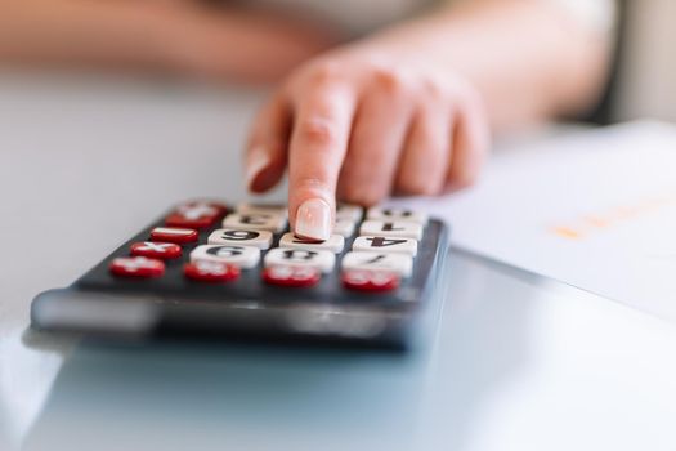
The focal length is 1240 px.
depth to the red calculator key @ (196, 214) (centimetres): 38.3
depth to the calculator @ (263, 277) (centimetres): 31.8
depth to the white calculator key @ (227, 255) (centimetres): 33.5
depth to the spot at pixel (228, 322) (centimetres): 29.4
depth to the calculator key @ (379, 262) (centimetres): 32.9
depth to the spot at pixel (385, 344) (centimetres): 28.4
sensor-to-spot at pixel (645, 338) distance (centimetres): 33.2
